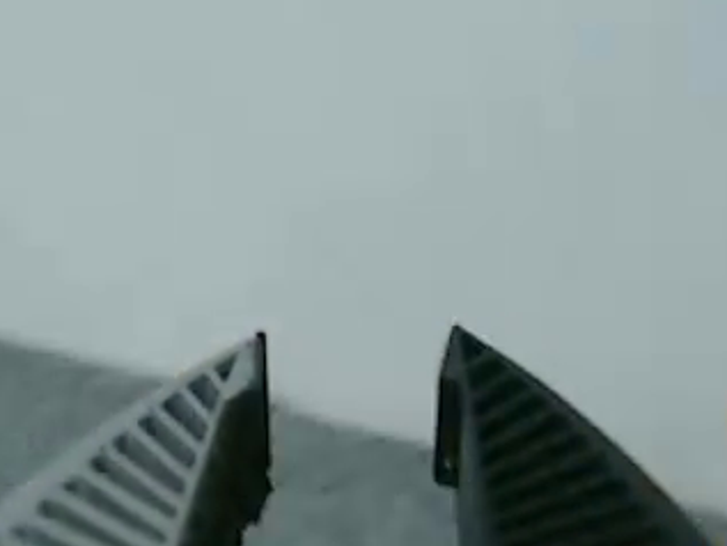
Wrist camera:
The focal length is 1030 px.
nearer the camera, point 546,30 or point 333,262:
Point 546,30.
